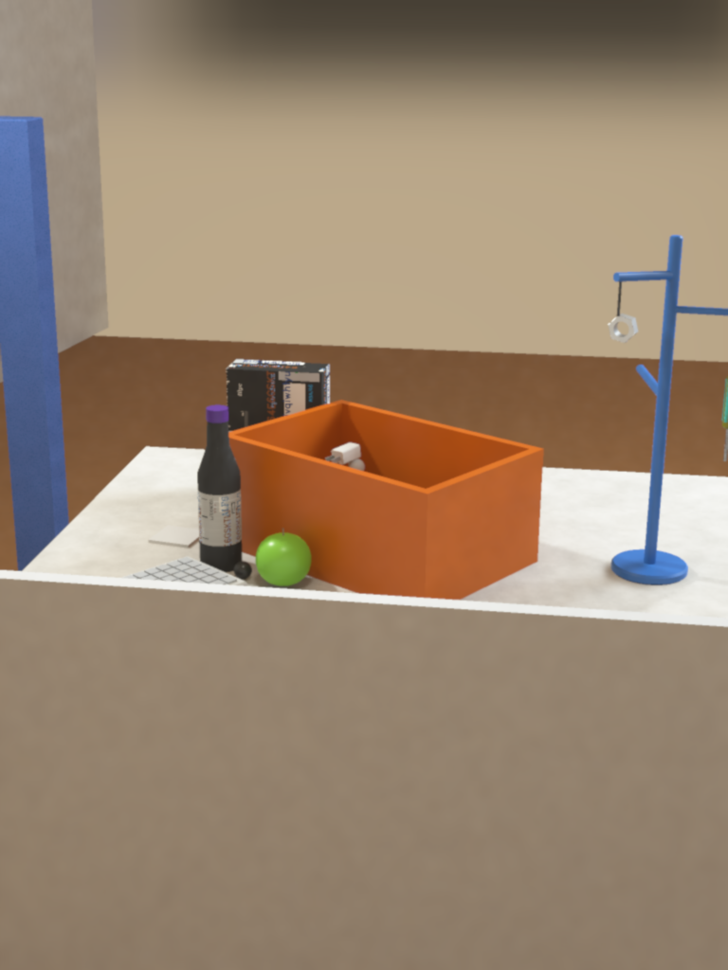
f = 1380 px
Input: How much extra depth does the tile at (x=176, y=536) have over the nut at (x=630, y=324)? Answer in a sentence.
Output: Along the viewing axis, the tile at (x=176, y=536) lies beyond the nut at (x=630, y=324) by 0.28 meters.
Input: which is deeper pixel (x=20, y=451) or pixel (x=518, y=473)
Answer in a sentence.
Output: When pixel (x=20, y=451) and pixel (x=518, y=473) are compared by camera distance, the farther is pixel (x=20, y=451).
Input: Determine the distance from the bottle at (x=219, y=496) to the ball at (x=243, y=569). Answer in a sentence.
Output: Taking depth into account, the bottle at (x=219, y=496) and the ball at (x=243, y=569) are 0.11 meters apart.
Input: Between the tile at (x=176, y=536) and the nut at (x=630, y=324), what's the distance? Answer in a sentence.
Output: Between the tile at (x=176, y=536) and the nut at (x=630, y=324), the distance is 0.74 meters.
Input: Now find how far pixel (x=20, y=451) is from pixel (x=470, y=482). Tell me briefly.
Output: The straight-line distance between pixel (x=470, y=482) and pixel (x=20, y=451) is 1.90 meters.
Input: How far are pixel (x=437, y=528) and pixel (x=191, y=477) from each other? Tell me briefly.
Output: The distance separating pixel (x=437, y=528) and pixel (x=191, y=477) is roughly 0.68 meters.
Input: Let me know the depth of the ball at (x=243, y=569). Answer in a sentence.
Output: From the lens, the ball at (x=243, y=569) is about 1.89 meters away.
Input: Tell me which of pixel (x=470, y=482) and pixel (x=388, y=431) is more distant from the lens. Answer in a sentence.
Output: Measured from the camera, the farther of pixel (x=470, y=482) and pixel (x=388, y=431) is pixel (x=388, y=431).
